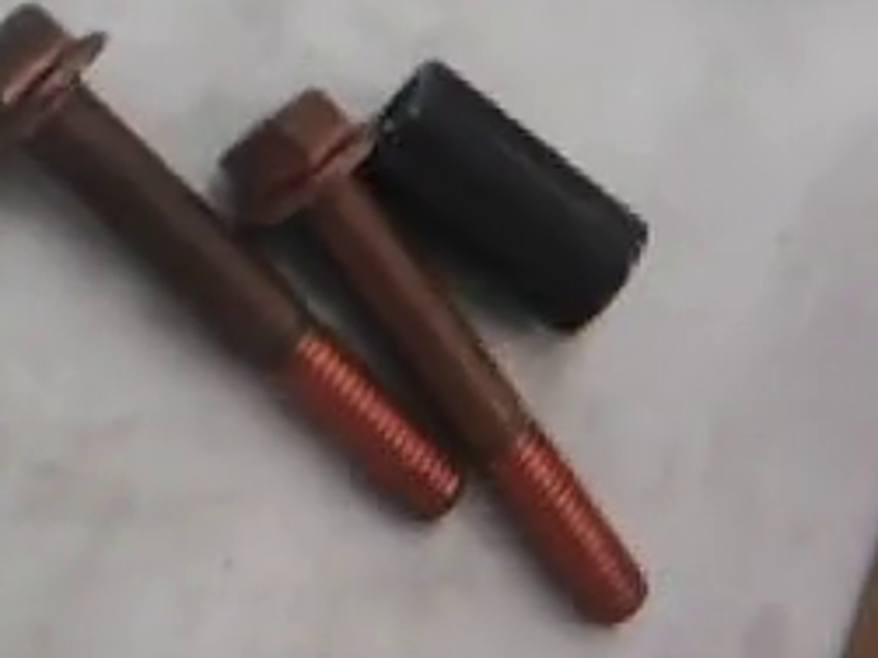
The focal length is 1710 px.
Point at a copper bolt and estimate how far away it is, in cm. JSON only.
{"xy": [295, 162], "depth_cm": 18.9}
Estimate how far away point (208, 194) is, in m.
0.201
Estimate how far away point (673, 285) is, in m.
0.225
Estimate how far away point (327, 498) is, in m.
0.201
